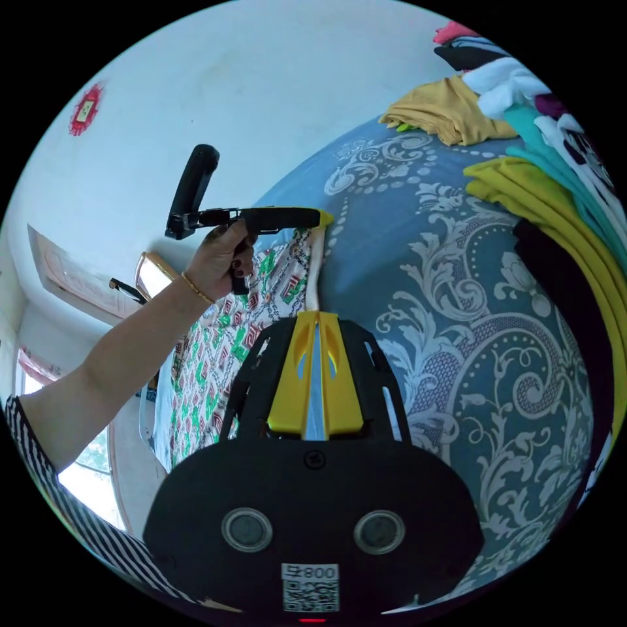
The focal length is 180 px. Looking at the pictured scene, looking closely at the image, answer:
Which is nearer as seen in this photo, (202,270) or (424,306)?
(424,306)

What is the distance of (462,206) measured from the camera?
0.141m

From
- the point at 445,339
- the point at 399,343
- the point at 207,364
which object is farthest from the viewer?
the point at 207,364

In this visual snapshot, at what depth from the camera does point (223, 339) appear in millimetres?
400

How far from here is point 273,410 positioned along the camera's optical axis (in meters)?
0.064

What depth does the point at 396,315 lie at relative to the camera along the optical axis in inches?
6.37

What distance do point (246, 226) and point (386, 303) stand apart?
19.7cm

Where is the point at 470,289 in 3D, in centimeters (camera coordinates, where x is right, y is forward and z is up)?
(13.4, 12.1, 2.6)

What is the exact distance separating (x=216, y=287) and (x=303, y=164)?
0.589m

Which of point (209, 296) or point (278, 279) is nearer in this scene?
point (209, 296)

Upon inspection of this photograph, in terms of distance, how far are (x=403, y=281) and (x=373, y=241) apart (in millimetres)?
74

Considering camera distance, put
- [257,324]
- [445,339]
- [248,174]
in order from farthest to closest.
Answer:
[248,174], [257,324], [445,339]

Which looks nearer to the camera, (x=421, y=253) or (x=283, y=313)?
(x=421, y=253)

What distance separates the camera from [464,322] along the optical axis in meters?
0.119

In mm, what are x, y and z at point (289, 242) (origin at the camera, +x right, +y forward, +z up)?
(-46, 344, 152)

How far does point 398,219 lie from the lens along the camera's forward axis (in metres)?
0.195

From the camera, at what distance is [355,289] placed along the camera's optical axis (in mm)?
204

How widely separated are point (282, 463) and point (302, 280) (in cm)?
25.4

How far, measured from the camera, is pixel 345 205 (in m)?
0.276

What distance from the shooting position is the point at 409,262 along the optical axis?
0.551 ft

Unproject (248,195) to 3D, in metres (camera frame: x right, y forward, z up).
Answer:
(-0.267, 0.635, 0.512)

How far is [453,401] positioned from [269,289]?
316 millimetres

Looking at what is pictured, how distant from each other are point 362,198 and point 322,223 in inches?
3.10
